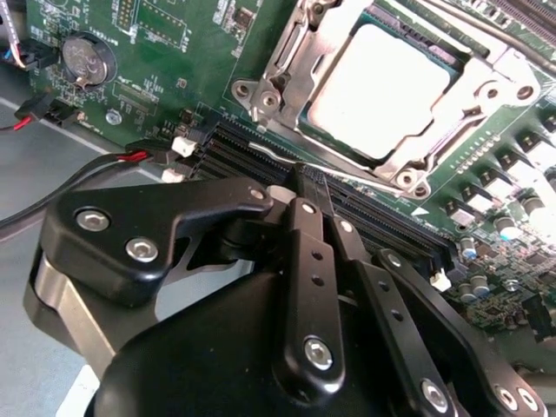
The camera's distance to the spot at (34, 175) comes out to 15.7 cm.
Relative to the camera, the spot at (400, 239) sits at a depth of 17.9 cm.
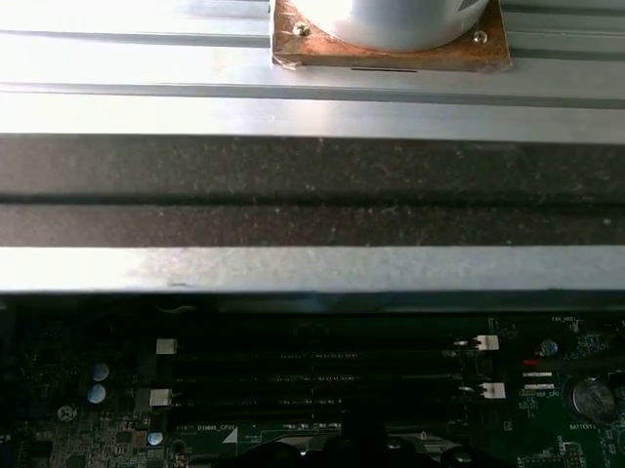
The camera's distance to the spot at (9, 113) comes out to 23.0 cm.
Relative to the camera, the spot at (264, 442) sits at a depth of 17.1 cm.
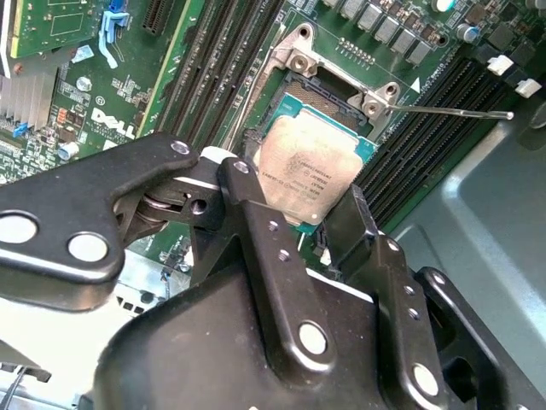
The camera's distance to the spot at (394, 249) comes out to 11.8 cm.
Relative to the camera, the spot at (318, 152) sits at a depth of 13.7 cm.
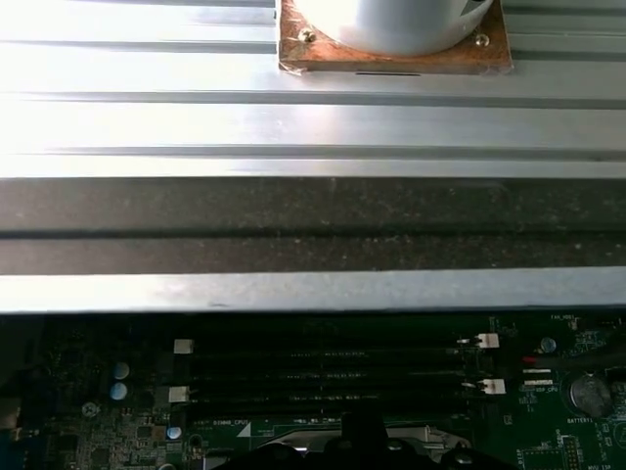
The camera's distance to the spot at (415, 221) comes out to 5.3 cm.
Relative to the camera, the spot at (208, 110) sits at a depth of 25.0 cm.
